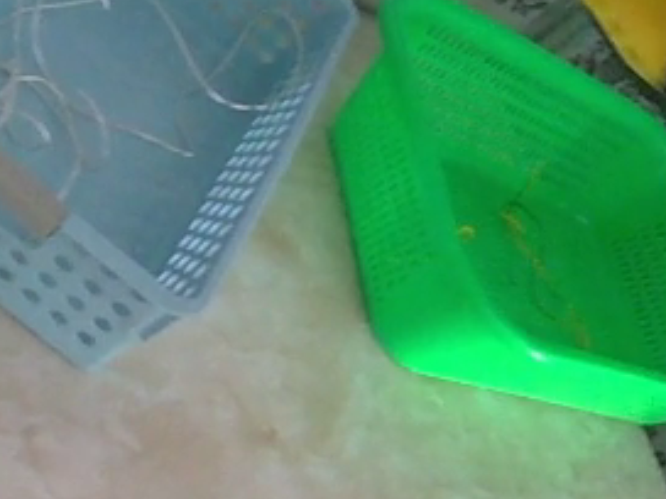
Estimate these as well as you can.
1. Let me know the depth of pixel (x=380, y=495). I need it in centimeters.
52 centimeters.
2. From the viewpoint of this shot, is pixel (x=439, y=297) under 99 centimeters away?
Yes.
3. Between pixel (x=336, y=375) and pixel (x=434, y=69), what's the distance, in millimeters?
I'd say 242 millimeters.
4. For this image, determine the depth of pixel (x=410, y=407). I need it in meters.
Approximately 0.57 meters.
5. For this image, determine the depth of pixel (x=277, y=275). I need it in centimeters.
Looks like 55 centimeters.
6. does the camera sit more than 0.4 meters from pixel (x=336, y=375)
Yes.
